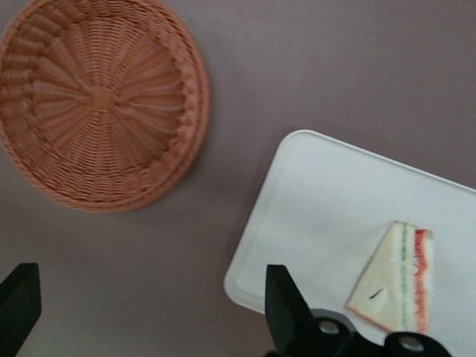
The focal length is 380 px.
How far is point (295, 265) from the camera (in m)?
0.53
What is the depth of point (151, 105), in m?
0.52
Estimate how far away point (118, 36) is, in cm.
50.5
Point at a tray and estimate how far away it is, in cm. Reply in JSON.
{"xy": [330, 201], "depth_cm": 50.9}
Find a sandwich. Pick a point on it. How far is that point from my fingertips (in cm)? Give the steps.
Where the fingertips would meet: pixel (156, 268), depth ≈ 16.3 cm
Sandwich: pixel (398, 279), depth ≈ 51.0 cm
Forward = object depth - fingertip depth = 51.0 - 16.3 = 34.7 cm
Right of the fingertips ≈ 29.9 cm
Down from the fingertips ≈ 12.7 cm
Straight-line distance = sqrt(forward^2 + right^2 + down^2) = sqrt(34.7^2 + 29.9^2 + 12.7^2) = 47.5 cm
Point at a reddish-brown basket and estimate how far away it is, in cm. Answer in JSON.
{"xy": [100, 96], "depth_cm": 52.3}
